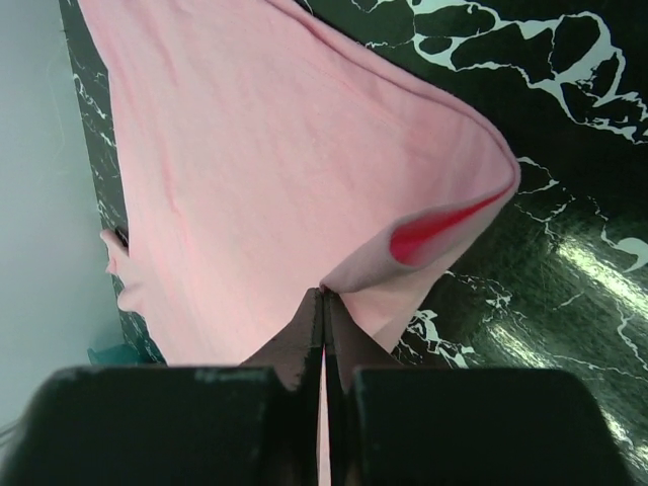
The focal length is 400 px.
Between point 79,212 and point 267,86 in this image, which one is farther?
point 79,212

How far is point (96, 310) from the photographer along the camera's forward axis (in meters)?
0.820

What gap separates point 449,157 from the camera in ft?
0.562

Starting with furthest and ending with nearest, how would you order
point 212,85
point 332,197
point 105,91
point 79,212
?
point 79,212 > point 105,91 > point 212,85 > point 332,197

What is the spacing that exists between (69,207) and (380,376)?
0.720 m

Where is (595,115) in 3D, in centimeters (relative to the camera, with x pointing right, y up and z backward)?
(8.8, 4.3, -12.9)

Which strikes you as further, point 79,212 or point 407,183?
point 79,212

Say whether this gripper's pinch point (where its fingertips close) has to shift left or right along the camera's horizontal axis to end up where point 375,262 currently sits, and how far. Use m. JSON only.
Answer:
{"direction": "right", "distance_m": 0.019}

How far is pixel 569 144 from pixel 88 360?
1.050 meters

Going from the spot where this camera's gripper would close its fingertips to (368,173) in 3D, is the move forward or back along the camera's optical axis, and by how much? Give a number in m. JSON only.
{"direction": "forward", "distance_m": 0.058}

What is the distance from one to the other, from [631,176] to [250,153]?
8.56 inches

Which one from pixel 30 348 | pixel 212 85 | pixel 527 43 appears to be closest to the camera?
pixel 527 43

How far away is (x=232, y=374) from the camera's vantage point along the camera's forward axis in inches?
1.35

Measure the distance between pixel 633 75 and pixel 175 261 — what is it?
17.89 inches

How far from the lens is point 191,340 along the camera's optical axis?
21.57 inches

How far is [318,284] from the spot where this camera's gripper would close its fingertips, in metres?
0.128

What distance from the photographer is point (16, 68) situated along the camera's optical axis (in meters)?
0.455

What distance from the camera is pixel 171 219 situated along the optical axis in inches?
16.78

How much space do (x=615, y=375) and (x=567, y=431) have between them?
161mm

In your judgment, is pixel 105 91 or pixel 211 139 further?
pixel 105 91

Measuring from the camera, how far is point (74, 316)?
0.785m

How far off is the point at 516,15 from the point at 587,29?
0.076ft

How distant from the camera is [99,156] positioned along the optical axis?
21.44 inches

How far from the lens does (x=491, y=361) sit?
0.197m

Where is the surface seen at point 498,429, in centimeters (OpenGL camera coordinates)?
(1.3, -1.4, -3.1)

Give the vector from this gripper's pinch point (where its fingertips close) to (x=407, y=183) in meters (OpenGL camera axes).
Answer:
(0.040, 0.050, -0.043)

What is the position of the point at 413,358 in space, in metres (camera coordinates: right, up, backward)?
(0.051, -0.067, -0.236)
